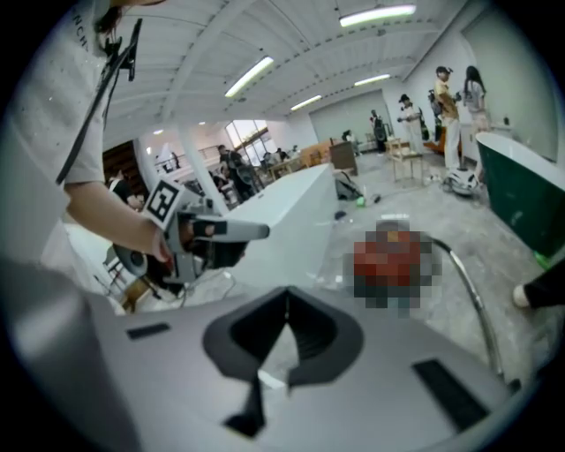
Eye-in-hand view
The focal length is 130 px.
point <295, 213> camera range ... 71 cm.
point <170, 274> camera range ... 16 cm.
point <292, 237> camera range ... 68 cm.
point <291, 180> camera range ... 140 cm.
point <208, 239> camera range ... 17 cm.
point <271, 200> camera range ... 96 cm.
